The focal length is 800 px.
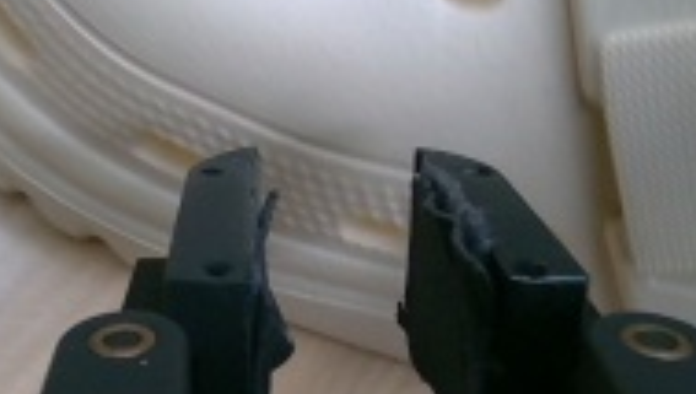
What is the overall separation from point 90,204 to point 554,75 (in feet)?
0.27

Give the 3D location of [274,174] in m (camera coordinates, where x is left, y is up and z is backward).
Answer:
(0.012, 0.003, -0.126)

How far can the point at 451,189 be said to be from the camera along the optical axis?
3.82 inches

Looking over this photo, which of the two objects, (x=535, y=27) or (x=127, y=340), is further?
(x=535, y=27)

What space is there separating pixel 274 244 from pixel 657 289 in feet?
0.20

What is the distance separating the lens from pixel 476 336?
8.3 centimetres

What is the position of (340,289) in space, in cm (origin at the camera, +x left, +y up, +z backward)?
(0.2, -1.7, -14.4)

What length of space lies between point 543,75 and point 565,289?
62mm

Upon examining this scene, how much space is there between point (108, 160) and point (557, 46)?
7.6 centimetres

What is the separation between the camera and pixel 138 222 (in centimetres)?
13.6

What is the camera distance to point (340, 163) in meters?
0.12

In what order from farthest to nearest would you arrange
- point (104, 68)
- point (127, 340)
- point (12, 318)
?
point (12, 318), point (104, 68), point (127, 340)

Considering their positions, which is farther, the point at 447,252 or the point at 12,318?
the point at 12,318

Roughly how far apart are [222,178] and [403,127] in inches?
1.32

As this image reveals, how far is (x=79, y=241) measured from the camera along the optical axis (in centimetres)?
15.0

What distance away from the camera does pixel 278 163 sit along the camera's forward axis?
0.407ft

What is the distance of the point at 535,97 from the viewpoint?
0.13m

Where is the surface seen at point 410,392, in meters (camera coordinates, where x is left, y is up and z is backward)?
(-0.013, -0.041, -0.170)

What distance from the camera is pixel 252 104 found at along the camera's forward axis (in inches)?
4.67

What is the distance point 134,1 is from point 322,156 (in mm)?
40

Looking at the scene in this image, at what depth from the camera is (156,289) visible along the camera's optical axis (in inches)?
3.45

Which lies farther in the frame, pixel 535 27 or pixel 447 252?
pixel 535 27

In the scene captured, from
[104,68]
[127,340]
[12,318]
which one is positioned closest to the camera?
[127,340]
